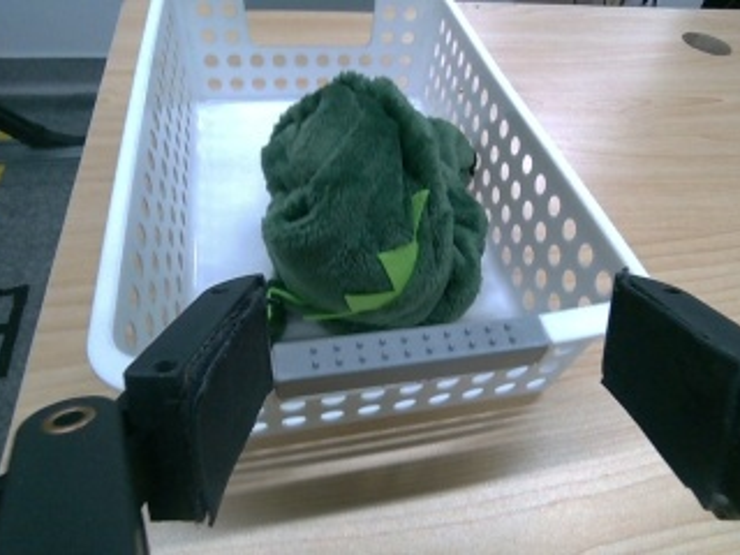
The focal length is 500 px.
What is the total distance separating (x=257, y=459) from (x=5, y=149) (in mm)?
1295

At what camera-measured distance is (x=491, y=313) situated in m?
0.241

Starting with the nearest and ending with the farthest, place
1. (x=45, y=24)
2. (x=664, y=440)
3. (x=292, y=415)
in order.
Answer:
(x=664, y=440), (x=292, y=415), (x=45, y=24)

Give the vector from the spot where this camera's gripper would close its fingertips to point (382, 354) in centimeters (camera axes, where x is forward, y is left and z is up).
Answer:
(2.7, 1.0, -1.4)

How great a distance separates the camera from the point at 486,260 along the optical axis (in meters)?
0.260

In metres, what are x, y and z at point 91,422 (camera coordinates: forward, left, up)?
(0.063, 0.034, -0.018)

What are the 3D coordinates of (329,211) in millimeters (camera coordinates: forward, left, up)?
(158, 13, 21)

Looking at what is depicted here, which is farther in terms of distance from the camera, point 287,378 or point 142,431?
point 287,378

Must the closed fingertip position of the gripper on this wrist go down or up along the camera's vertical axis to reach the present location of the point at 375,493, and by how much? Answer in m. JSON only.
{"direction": "down", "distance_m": 0.073}

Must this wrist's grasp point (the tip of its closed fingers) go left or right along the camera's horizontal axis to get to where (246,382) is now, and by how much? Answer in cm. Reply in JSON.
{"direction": "left", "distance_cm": 3.4}

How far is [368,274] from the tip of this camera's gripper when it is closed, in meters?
0.058

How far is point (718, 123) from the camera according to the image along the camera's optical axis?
1.272 feet

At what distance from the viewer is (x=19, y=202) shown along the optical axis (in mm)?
1069

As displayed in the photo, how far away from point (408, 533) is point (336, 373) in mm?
82

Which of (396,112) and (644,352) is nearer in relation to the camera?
(644,352)

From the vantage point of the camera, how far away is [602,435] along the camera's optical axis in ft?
0.682

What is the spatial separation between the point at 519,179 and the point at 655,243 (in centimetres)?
11.7

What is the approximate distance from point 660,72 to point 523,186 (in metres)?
0.313

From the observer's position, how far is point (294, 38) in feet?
1.347

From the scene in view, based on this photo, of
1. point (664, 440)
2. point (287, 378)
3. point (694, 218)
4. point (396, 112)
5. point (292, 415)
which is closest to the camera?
point (664, 440)

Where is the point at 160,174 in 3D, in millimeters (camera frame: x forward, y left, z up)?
(215, 88, 44)

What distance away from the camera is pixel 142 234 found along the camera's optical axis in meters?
0.176

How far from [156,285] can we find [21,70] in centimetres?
145.5

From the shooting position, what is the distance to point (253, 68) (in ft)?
1.060

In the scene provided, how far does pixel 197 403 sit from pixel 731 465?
75 mm

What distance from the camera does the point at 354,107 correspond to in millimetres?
181

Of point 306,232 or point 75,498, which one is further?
point 306,232
